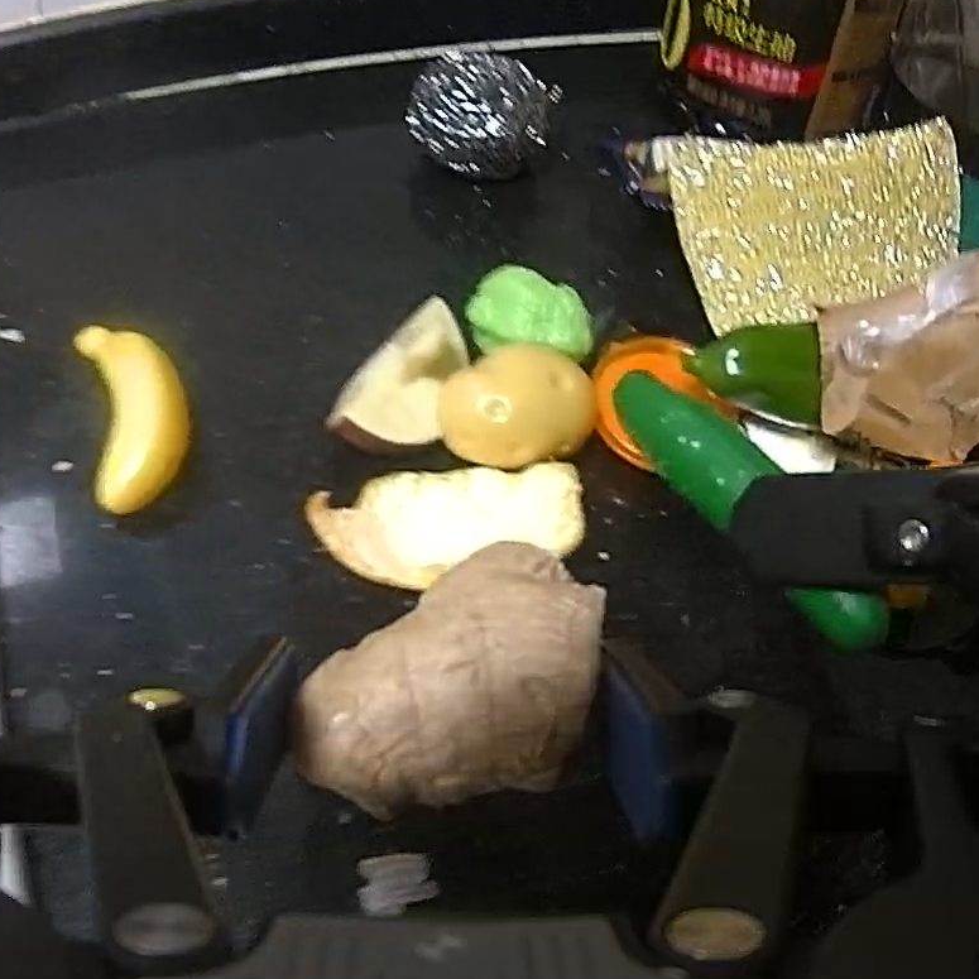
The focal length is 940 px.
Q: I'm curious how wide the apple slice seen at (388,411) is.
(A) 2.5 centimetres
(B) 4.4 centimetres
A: A
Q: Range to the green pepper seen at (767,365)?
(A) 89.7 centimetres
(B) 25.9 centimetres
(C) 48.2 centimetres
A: B
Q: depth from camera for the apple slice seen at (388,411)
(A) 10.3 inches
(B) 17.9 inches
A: A
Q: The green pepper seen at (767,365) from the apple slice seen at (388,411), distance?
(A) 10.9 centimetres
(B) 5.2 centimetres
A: A
